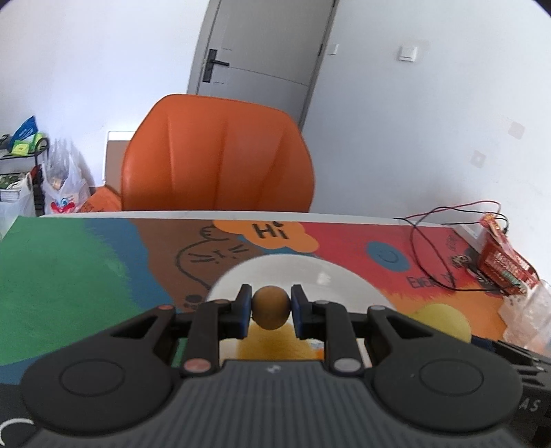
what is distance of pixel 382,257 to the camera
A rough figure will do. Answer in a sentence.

The distance from the camera to pixel 382,257 is 426 mm.

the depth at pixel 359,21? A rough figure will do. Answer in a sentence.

The depth of pixel 359,21 is 1153 mm.

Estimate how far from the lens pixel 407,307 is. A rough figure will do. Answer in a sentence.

The distance from the camera to pixel 407,307 comes out to 323 mm.

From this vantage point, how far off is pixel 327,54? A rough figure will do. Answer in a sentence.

Looking through the camera, pixel 327,54 is about 1495 mm away.

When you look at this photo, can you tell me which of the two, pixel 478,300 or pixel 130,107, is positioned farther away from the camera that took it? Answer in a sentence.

Of pixel 478,300 and pixel 130,107, the more distant from the viewpoint is pixel 130,107.

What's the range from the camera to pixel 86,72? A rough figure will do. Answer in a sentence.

From the lens, pixel 86,72 is about 1071 mm away.

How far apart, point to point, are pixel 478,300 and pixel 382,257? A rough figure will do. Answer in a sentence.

The Euclidean distance from pixel 478,300 to pixel 382,257 measures 243 mm.

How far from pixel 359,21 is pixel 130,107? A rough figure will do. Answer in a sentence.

As the crow flies, pixel 130,107 to pixel 359,21 is 1579 mm.

